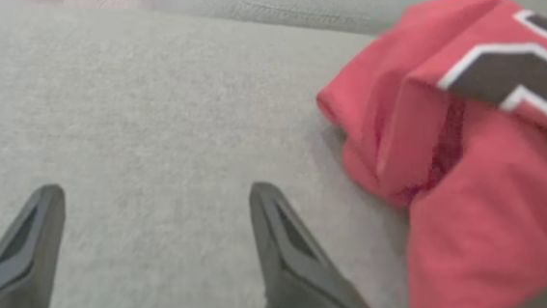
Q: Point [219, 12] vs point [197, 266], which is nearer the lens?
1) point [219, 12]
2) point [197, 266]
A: 2
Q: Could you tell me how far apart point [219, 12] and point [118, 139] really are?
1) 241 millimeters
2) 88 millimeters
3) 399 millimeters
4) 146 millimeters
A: 3
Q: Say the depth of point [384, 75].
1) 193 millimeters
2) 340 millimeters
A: 1
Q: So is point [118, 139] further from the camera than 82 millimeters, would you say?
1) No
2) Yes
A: 2
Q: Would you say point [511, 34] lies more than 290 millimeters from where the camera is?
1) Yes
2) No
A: 2
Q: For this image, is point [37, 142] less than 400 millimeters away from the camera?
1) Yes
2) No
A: 1
